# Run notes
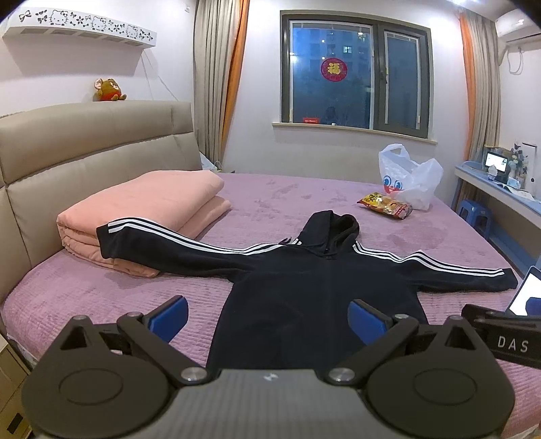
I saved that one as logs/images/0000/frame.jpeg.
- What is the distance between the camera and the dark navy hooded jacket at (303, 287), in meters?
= 0.63
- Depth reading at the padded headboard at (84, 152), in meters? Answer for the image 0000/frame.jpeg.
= 0.92
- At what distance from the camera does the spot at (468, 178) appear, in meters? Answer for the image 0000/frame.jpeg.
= 1.67
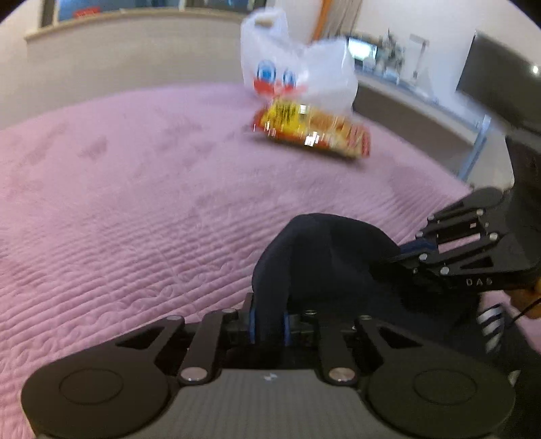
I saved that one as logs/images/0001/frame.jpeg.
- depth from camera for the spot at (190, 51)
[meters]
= 1.18
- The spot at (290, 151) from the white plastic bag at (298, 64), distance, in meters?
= 0.47
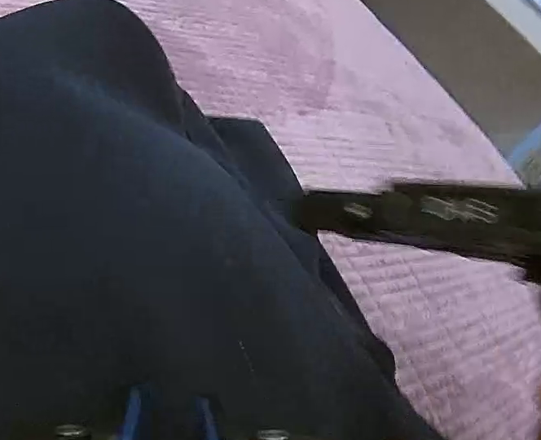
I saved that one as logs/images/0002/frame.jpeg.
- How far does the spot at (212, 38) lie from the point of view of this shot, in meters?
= 0.52
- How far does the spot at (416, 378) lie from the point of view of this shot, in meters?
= 0.35
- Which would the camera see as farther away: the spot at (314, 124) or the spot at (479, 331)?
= spot at (314, 124)
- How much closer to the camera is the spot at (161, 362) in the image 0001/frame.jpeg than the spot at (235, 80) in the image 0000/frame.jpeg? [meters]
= 2.04
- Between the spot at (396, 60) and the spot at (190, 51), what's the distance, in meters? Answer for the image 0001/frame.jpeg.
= 1.52
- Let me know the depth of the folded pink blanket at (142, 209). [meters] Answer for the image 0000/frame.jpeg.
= 0.74
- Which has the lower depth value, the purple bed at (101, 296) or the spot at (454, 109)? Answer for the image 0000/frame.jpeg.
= purple bed at (101, 296)
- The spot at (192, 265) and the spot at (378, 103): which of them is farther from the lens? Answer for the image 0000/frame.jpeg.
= spot at (378, 103)
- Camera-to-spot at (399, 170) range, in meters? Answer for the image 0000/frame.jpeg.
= 1.37
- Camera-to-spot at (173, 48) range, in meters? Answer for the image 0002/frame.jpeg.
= 0.47
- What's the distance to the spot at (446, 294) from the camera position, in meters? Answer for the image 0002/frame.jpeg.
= 0.44
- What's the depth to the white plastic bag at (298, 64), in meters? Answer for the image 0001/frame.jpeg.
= 0.69
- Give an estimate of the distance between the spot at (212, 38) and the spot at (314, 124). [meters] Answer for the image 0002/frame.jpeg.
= 0.12
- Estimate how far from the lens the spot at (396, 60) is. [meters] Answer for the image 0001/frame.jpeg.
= 1.41
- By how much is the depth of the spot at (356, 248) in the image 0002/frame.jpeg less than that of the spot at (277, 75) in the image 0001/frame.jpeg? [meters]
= 0.24
